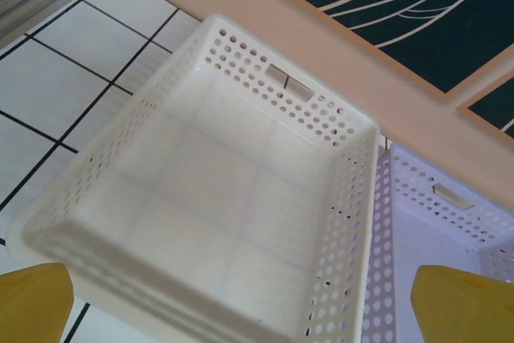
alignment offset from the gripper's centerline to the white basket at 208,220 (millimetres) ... 32 to the left, 144 down
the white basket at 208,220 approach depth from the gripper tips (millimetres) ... 216
